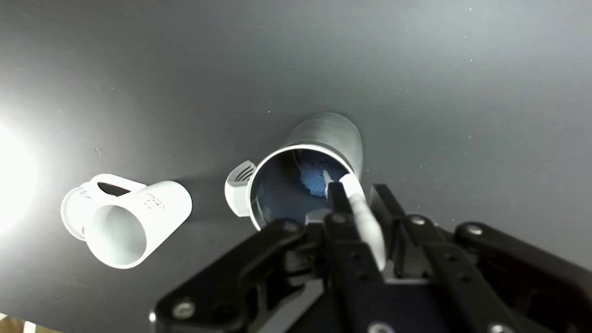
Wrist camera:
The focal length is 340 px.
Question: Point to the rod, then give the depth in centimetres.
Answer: (369,228), 13.5 cm

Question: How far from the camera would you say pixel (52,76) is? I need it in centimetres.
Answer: 50.4

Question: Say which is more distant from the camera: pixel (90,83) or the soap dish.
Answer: not found

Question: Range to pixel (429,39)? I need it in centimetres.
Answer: 41.2

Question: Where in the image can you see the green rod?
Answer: can't see any green rod

